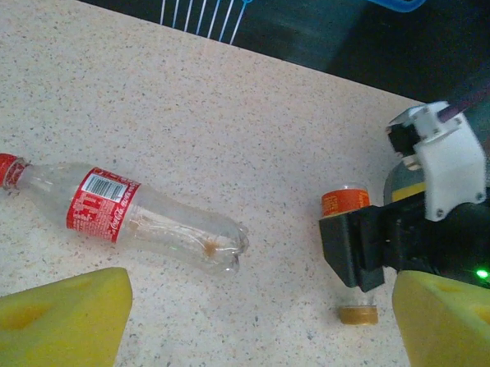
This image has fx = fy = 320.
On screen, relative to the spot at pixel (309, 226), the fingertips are lower.
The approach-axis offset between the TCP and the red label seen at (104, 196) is 16.8 cm.
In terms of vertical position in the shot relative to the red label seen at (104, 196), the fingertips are further down.
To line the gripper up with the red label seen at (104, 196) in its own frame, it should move 13.8 cm left and 7.5 cm down.
